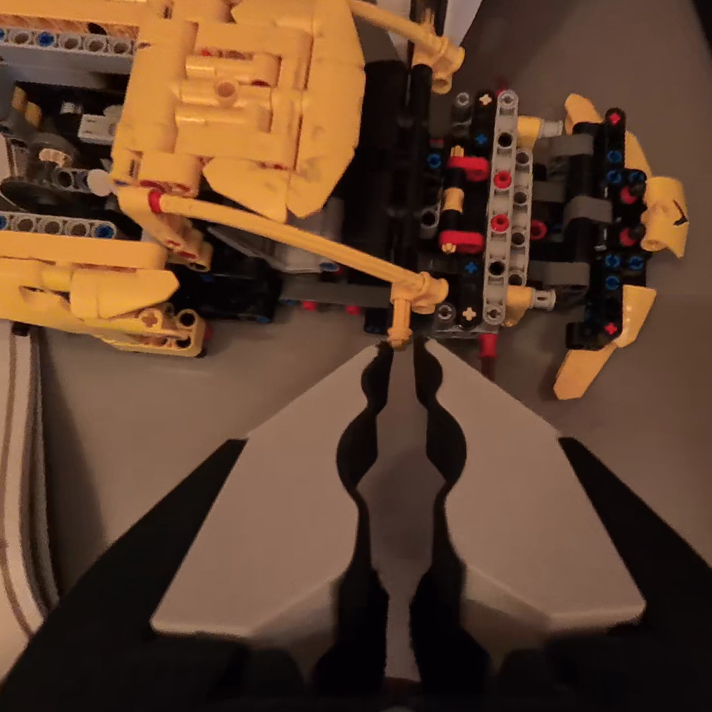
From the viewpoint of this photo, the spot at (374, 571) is 16.6 centimeters away.
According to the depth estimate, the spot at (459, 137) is 18.7 centimeters from the camera.
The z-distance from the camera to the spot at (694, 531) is 16.0 centimeters.
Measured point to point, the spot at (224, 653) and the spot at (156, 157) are 12.0 centimeters apart.
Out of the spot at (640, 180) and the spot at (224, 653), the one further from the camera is the spot at (640, 180).
